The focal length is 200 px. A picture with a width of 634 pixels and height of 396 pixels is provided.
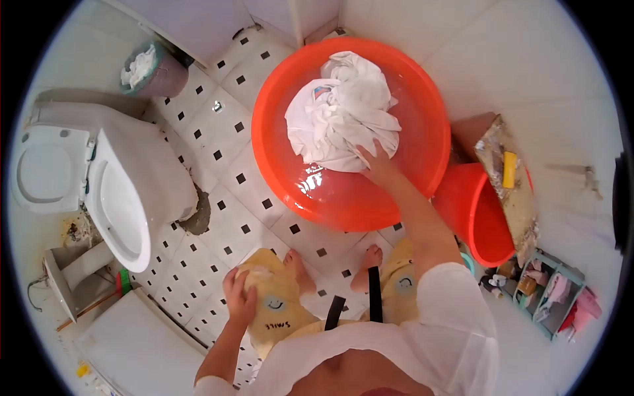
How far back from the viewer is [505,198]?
41.1 centimetres

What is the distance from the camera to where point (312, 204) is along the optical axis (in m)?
0.733

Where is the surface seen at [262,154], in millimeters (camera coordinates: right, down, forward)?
(-181, -153, 621)

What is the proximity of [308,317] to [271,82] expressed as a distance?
0.719 metres

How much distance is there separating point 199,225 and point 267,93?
649 millimetres

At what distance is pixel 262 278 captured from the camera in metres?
0.467

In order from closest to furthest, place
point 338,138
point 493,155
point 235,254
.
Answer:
1. point 493,155
2. point 338,138
3. point 235,254

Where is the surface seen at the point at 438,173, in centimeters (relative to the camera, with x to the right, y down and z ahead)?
(40.5, -9.9, 60.3)

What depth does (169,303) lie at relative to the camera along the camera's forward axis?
0.950m

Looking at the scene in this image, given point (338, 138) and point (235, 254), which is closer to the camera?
point (338, 138)

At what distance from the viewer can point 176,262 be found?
88.5cm

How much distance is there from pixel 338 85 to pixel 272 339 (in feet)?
2.615

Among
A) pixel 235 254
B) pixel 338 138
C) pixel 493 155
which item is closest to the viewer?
pixel 493 155

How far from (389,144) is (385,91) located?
0.188 m

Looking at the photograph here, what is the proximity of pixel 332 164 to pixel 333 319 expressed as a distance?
1.521ft

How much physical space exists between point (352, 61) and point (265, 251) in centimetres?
70.7

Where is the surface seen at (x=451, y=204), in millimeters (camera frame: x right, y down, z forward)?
(446, 7, 579)

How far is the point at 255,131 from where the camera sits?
60.3cm

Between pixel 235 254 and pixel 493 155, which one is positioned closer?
pixel 493 155

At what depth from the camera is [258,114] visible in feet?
1.937

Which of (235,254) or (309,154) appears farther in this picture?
(235,254)

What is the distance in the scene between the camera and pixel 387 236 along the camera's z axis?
857mm

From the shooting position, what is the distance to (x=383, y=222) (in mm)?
751
